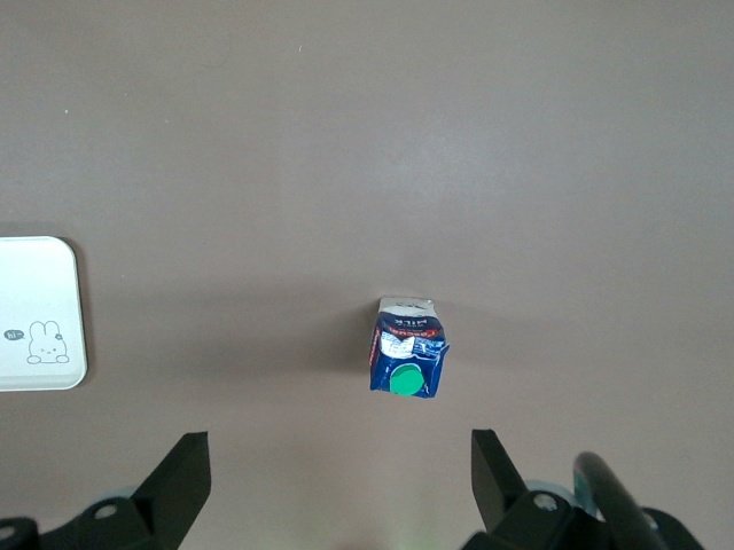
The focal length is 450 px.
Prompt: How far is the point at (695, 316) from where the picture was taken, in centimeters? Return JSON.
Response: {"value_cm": 63.4}

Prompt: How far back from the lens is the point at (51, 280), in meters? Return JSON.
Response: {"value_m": 0.620}

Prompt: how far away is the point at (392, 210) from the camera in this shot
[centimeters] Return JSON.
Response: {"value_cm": 61.3}

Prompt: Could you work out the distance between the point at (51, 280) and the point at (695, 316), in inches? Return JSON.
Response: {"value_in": 36.3}

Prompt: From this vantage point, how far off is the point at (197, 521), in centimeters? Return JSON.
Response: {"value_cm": 67.8}

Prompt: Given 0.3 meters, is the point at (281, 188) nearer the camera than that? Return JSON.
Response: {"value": false}

